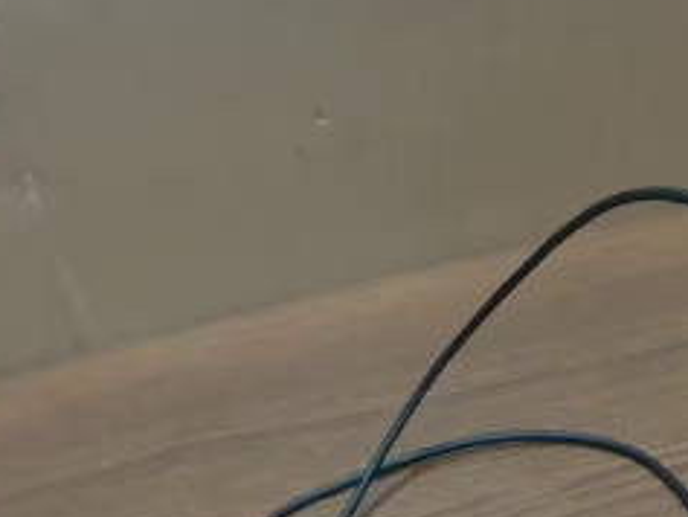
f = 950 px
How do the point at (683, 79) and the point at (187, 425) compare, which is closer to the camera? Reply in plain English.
Comparing the point at (683, 79) with the point at (187, 425), the nearer to the camera is the point at (187, 425).
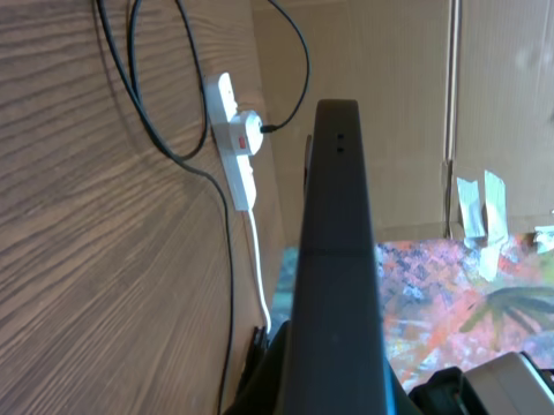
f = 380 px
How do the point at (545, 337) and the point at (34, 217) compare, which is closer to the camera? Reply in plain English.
Comparing the point at (545, 337) with the point at (34, 217), the nearer to the camera is the point at (34, 217).
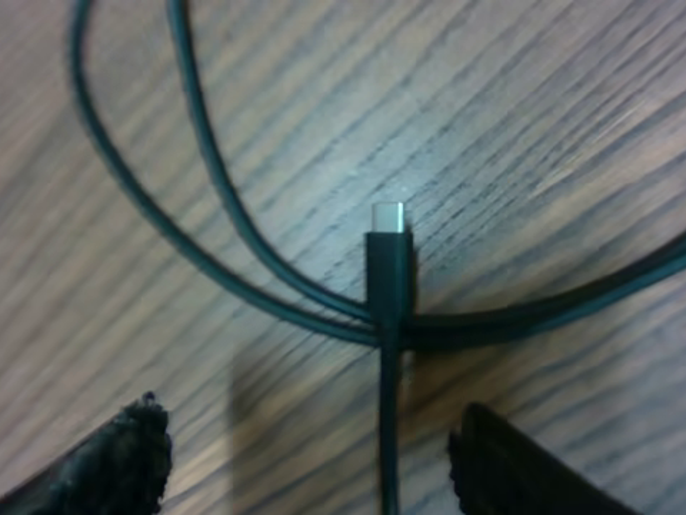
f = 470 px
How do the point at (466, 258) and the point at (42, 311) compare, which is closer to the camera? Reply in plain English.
Comparing the point at (466, 258) with the point at (42, 311), the nearer to the camera is the point at (466, 258).
